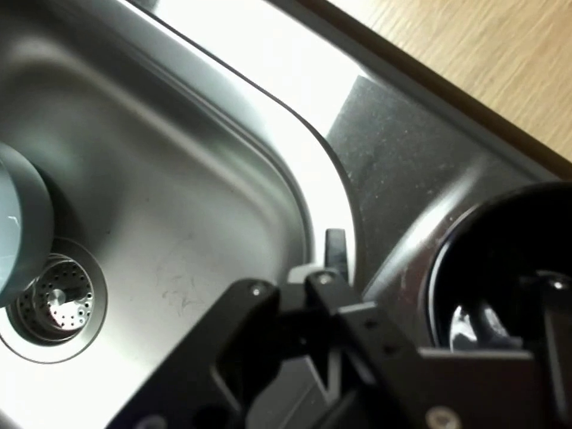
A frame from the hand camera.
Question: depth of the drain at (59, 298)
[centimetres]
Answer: Looks like 43.2cm.

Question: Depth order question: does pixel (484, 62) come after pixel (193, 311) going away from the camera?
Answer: Nope

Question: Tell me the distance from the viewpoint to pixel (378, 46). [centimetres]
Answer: 24.8cm from the camera.

